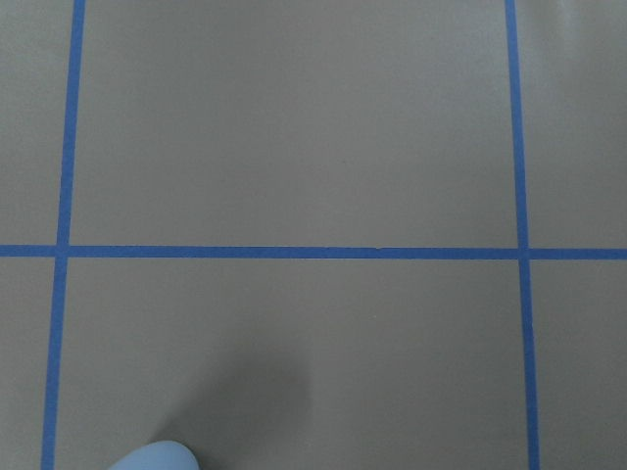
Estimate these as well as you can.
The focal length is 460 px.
Give me the range from the camera to the point at (160,194). In inches, please.
=> 15.3 inches
What's the distance to the point at (137,129) from the camera position, in inches?
=> 15.5 inches
What's the depth to the point at (97,431), in inches?
=> 14.3 inches
the depth at the point at (371,236), in inches?
=> 15.8 inches
